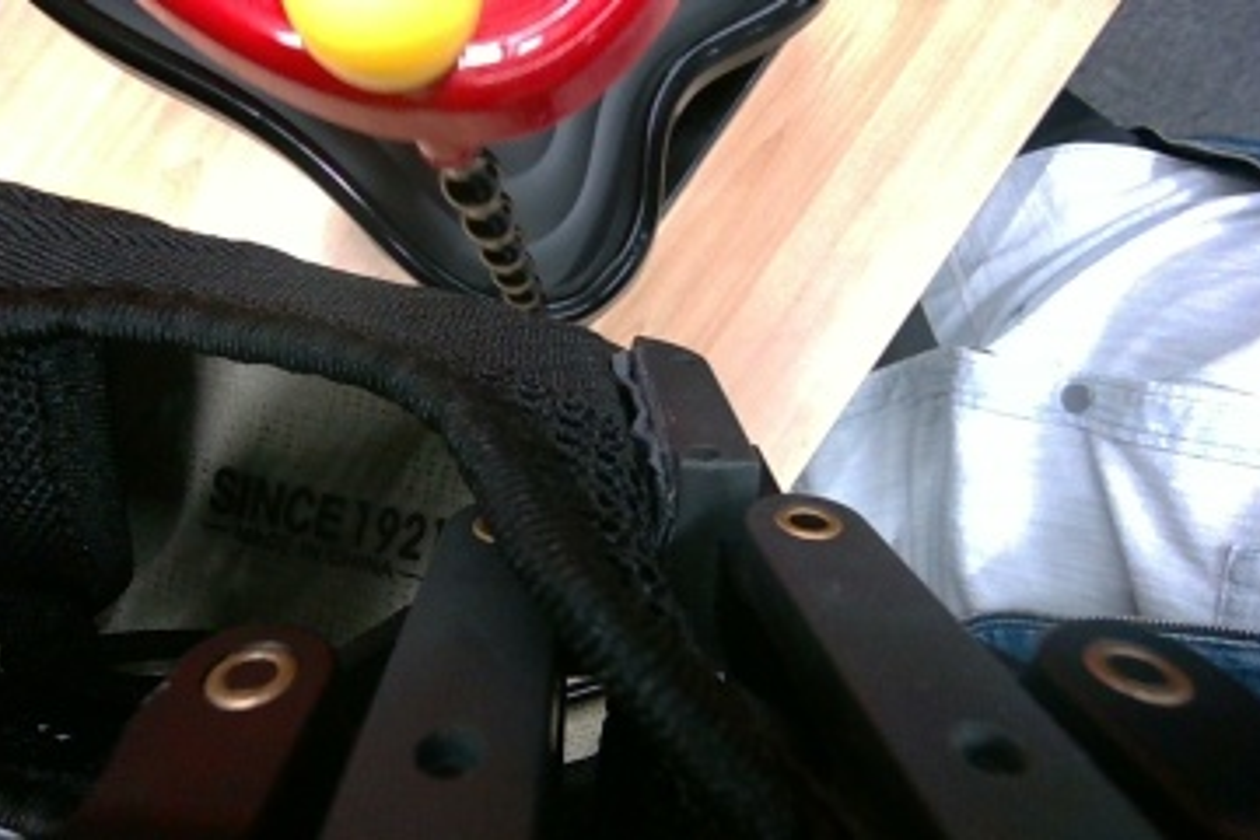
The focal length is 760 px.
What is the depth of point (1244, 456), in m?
0.357
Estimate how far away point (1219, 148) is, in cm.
48.3
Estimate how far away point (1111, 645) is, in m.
0.063
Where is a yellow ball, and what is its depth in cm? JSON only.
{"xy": [386, 43], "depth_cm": 11.1}
